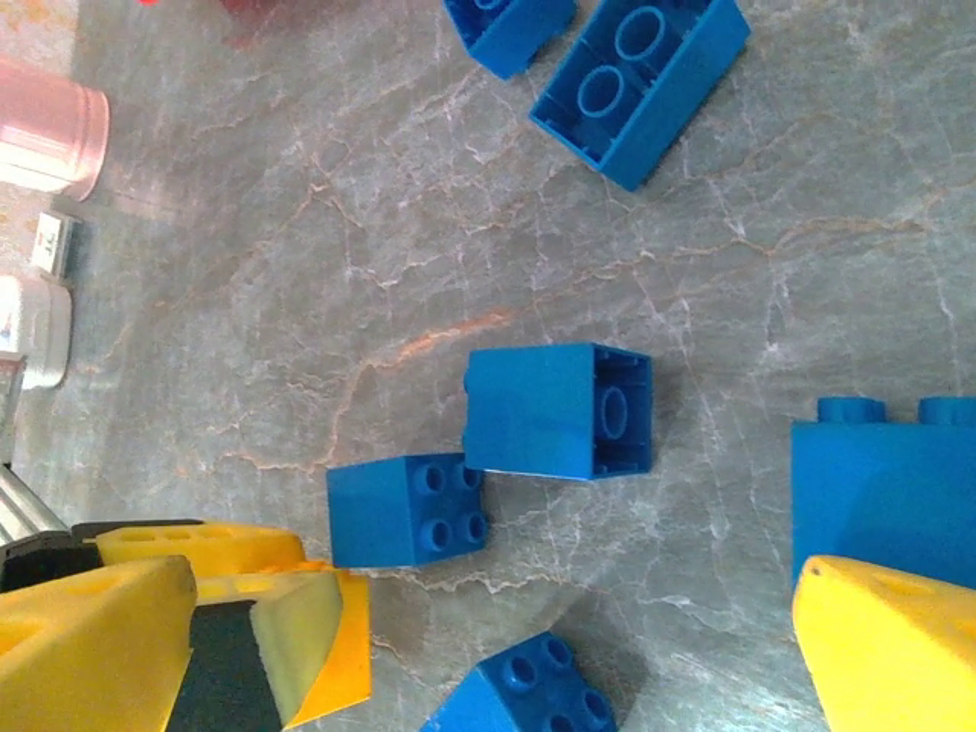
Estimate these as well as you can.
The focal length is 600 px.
(1) Treated as a south-up map, would the low blue brick near (526, 693) lie to the north of the big blue brick near (885, 465)?
Solution: yes
(2) If a flash went off at the camera, which object would its light reach first, the low blue brick near (526, 693) or the big blue brick near (885, 465)?
Solution: the big blue brick
(3) If the camera focused exactly on the big blue brick near (885, 465), would the low blue brick near (526, 693) be blurred because it lies behind the focus or in front of the focus?
Solution: behind the focus
(4) If a wipe transition reveals the image starting from the right edge, is the gripper revealed before or after the big blue brick near (885, 465)?
Solution: after
(5) Suppose the big blue brick near (885, 465) gets nudged to the left in the picture; would it end up more centred?
Solution: yes
